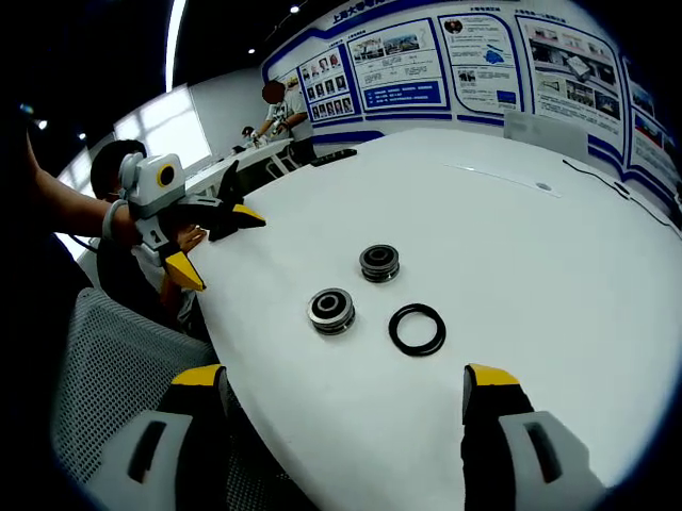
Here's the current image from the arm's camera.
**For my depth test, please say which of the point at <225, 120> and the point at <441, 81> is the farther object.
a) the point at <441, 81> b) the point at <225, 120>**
b

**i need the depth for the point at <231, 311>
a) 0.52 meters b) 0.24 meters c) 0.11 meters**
b

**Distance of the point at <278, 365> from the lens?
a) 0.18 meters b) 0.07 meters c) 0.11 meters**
a

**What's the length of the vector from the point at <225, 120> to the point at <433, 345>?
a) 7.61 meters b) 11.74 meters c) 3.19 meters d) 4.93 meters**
d

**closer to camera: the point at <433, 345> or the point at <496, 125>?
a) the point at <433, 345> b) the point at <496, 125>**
a

